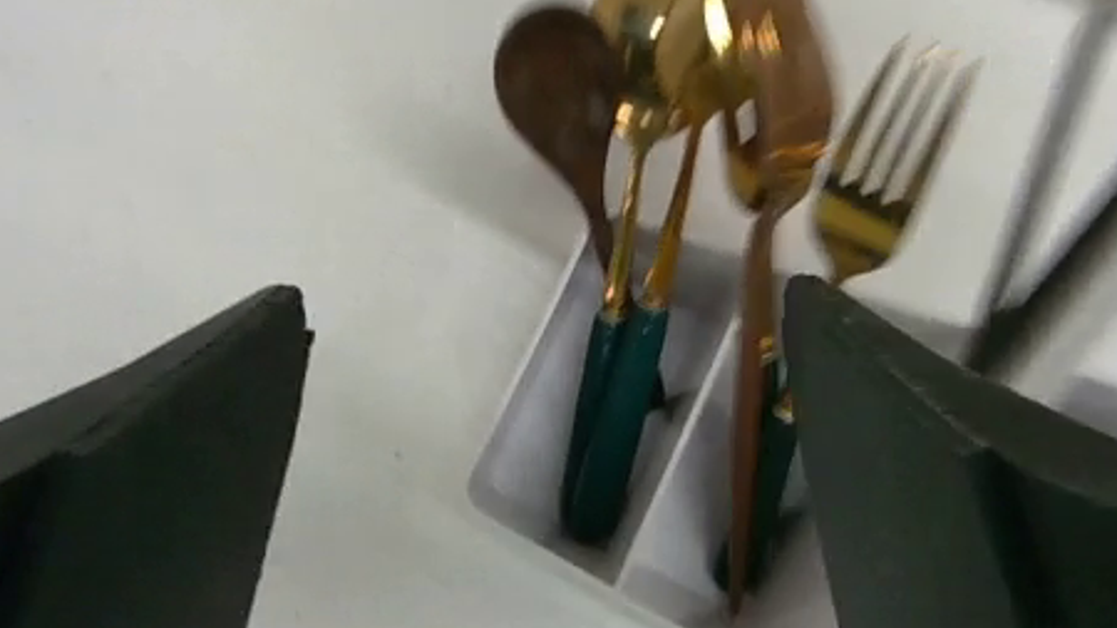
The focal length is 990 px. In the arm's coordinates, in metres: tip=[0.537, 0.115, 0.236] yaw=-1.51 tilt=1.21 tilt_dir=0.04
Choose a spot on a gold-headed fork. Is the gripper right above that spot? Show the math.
Gold-headed fork: at (892, 132)
Spot straight below the gripper: (541, 422)
Offset right in the image: about 0.085 m
Offset up in the image: about 0.056 m
Image right, in the arm's axes = (cos(yaw), sin(yaw)) = (cos(-1.51), sin(-1.51)) = (0.061, -0.998)
Image up, in the arm's axes = (-sin(yaw), cos(yaw)) = (0.998, 0.061)
Move = offset right * image right + offset up * image up = 0.085 * (0.061, -0.998) + 0.056 * (0.998, 0.061) = (0.061, -0.081) m
Target = tip + move = (0.537, 0.115) + (0.061, -0.081) = (0.598, 0.034) m
Distance to move = sqrt(0.061^2 + (-0.081)^2) = 0.101 m
Lined up (within 0.02 m)? 0.101 >= 0.02, so no
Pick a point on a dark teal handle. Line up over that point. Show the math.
Dark teal handle: at (616, 381)
Spot straight below the gripper: (541, 422)
Offset right in the image: about 0.023 m
Offset up in the image: about 0.009 m
Image right, in the arm's axes = (cos(yaw), sin(yaw)) = (cos(-1.51), sin(-1.51)) = (0.061, -0.998)
Image up, in the arm's axes = (-sin(yaw), cos(yaw)) = (0.998, 0.061)
Move = offset right * image right + offset up * image up = 0.023 * (0.061, -0.998) + 0.009 * (0.998, 0.061) = (0.010, -0.022) m
Target = tip + move = (0.537, 0.115) + (0.010, -0.022) = (0.547, 0.093) m
Distance to move = sqrt(0.010^2 + (-0.022)^2) = 0.024 m
Already lined up (within 0.02 m)? 0.024 >= 0.02, so no
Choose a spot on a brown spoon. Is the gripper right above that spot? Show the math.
Brown spoon: at (554, 90)
Spot straight below the gripper: (541, 422)
Offset right in the image: about 0.003 m
Offset up in the image: about 0.073 m
Image right, in the arm's axes = (cos(yaw), sin(yaw)) = (cos(-1.51), sin(-1.51)) = (0.061, -0.998)
Image up, in the arm's axes = (-sin(yaw), cos(yaw)) = (0.998, 0.061)
Move = offset right * image right + offset up * image up = 0.003 * (0.061, -0.998) + 0.073 * (0.998, 0.061) = (0.073, 0.001) m
Target = tip + move = (0.537, 0.115) + (0.073, 0.001) = (0.610, 0.116) m
Distance to move = sqrt(0.073^2 + 0.001^2) = 0.073 m
Lined up (within 0.02 m)? 0.073 >= 0.02, so no
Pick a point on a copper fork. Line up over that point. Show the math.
Copper fork: at (773, 58)
Spot straight below the gripper: (541, 422)
Offset right in the image: about 0.053 m
Offset up in the image: about 0.068 m
Image right, in the arm's axes = (cos(yaw), sin(yaw)) = (cos(-1.51), sin(-1.51)) = (0.061, -0.998)
Image up, in the arm's axes = (-sin(yaw), cos(yaw)) = (0.998, 0.061)
Move = offset right * image right + offset up * image up = 0.053 * (0.061, -0.998) + 0.068 * (0.998, 0.061) = (0.071, -0.049) m
Target = tip + move = (0.537, 0.115) + (0.071, -0.049) = (0.608, 0.066) m
Distance to move = sqrt(0.071^2 + (-0.049)^2) = 0.086 m
Already lined up (within 0.02 m)? 0.086 >= 0.02, so no
